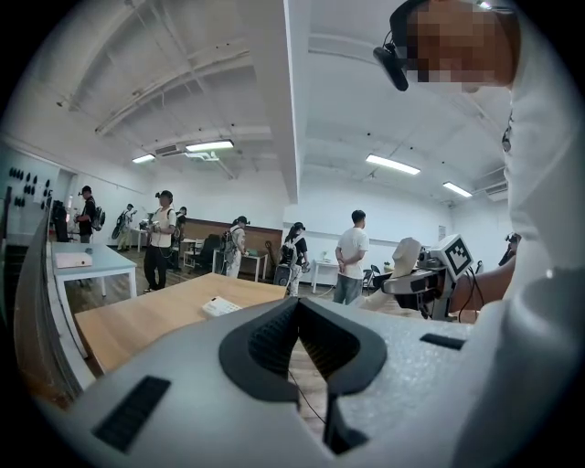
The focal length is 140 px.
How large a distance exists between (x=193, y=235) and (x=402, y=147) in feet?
19.751

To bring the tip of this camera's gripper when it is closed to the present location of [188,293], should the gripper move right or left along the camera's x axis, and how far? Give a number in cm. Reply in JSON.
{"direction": "left", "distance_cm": 72.2}

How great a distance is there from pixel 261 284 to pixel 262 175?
3.410 m

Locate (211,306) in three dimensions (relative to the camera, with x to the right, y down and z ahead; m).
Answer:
(-0.407, 0.369, 0.568)

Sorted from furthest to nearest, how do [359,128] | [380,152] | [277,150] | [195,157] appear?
[195,157]
[380,152]
[359,128]
[277,150]

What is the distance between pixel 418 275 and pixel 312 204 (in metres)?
3.539

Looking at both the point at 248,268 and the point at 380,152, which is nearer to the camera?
the point at 380,152

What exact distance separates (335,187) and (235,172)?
9.892 feet

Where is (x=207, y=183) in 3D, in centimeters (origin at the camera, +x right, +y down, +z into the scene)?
(-273.5, -152.8, 381.0)

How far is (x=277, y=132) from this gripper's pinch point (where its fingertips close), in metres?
1.407

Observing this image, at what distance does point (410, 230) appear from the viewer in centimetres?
354.7

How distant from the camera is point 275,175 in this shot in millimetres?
3810

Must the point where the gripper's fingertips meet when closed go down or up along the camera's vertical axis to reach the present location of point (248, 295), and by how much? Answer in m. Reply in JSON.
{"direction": "down", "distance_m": 0.425}

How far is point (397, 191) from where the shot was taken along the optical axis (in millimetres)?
3611

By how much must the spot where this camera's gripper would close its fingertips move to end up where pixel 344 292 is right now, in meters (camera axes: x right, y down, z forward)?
(0.686, 0.797, 1.673)

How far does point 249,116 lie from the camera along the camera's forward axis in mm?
2124

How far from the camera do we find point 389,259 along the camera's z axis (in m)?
3.524

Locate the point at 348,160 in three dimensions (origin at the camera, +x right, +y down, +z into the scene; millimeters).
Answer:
(1339, -1767, 3072)

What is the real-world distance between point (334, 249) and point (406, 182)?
303.9cm

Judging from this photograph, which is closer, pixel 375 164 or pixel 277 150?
pixel 277 150

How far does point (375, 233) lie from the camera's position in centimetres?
357.5

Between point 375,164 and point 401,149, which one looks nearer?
point 401,149

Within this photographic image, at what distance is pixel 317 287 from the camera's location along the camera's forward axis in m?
3.528

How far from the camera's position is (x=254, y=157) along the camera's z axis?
3301mm

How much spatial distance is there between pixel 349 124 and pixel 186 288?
3.296m

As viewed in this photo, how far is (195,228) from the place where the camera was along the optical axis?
3.742 meters

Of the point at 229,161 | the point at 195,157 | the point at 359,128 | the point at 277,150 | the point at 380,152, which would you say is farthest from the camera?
the point at 229,161
